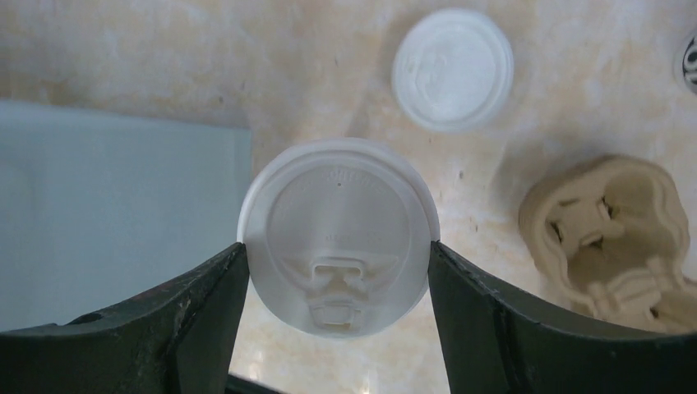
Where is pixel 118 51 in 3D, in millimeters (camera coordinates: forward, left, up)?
(338, 222, 143)

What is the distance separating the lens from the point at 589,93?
0.32 m

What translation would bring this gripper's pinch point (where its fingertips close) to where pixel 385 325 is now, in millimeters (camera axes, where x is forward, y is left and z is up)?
(3, -19, -33)

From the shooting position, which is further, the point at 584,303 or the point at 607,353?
the point at 584,303

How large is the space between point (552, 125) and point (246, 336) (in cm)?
38.1

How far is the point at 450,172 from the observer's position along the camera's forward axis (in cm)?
34.0

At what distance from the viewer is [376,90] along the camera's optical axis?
0.33m

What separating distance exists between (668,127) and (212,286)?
40.2 cm

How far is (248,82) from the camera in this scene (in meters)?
0.34

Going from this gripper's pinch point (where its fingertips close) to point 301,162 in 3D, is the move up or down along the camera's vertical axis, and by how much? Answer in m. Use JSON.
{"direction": "up", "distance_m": 0.035}

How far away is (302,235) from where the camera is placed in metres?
0.14

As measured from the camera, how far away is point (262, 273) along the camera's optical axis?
14.7cm

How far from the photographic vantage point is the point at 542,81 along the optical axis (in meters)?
0.32

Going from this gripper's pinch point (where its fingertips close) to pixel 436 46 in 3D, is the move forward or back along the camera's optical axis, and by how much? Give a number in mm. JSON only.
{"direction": "forward", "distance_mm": 129}

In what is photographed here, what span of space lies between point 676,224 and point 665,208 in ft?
0.05

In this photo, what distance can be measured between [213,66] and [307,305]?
0.28 metres

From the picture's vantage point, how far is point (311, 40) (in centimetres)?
32.4

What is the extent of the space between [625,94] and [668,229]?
0.411 ft

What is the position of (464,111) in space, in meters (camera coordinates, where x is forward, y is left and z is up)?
(0.290, -0.095, 0.072)

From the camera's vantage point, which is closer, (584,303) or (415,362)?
(584,303)

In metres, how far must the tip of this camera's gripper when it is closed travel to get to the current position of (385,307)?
0.03

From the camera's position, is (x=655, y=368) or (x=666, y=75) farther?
(x=666, y=75)

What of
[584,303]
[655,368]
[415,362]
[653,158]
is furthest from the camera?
[415,362]

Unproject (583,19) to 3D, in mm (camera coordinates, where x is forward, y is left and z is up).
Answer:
(303, -203, 156)

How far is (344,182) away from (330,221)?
1.7cm

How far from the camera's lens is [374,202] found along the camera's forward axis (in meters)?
0.14

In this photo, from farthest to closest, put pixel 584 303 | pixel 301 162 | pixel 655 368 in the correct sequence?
pixel 584 303 → pixel 301 162 → pixel 655 368
